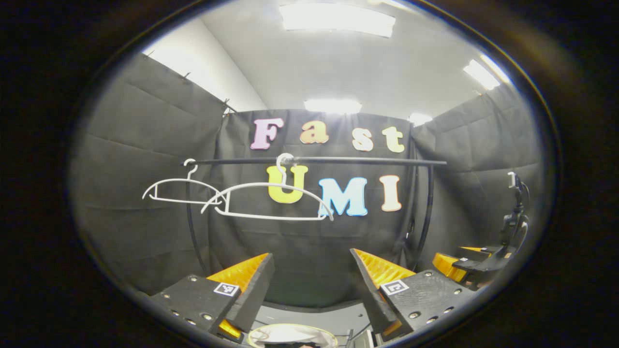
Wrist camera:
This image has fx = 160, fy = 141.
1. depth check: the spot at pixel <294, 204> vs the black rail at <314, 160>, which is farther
The spot at pixel <294, 204>
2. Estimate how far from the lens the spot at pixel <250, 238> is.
101.6cm
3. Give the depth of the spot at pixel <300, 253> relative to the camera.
99.9cm
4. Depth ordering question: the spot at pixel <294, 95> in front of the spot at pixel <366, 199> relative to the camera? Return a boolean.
False
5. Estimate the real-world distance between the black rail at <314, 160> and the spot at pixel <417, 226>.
111.7cm
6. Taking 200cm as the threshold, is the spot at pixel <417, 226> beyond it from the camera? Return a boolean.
False
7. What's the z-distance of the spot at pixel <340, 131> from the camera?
128.5cm
